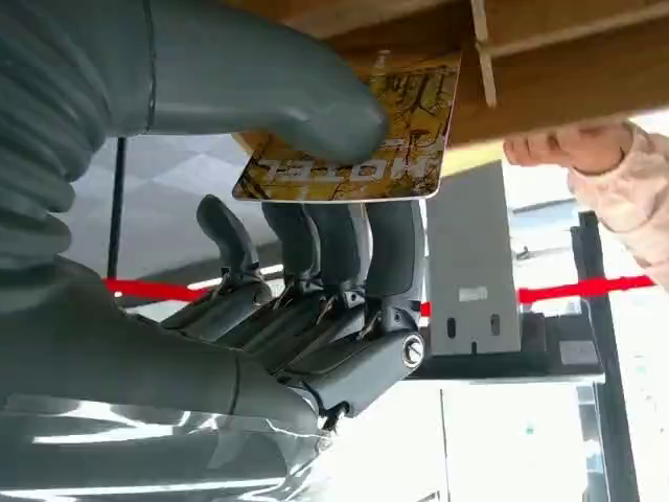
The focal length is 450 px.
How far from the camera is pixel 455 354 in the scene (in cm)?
101.0

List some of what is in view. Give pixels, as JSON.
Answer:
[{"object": "card", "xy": [386, 172]}]

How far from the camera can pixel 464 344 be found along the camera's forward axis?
3.309 ft

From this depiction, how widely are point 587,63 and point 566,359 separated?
3.048 feet

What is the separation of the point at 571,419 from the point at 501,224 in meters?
2.662

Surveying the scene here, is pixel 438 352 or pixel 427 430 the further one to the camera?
pixel 427 430

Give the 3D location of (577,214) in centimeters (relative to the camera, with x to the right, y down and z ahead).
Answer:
(174.7, -25.9, 308.9)

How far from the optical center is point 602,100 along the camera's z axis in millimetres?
149

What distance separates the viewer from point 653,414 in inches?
105.55

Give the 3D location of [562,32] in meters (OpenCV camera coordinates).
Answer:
(0.071, -0.068, 0.135)

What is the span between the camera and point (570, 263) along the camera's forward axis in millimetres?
3137

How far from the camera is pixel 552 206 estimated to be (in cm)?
312.1

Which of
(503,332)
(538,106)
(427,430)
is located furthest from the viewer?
(427,430)

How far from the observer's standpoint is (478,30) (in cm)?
14.2

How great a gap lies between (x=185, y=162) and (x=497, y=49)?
2270mm

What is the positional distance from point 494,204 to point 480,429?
9.331 feet

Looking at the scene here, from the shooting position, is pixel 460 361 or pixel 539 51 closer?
pixel 539 51

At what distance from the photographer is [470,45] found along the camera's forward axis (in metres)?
0.174
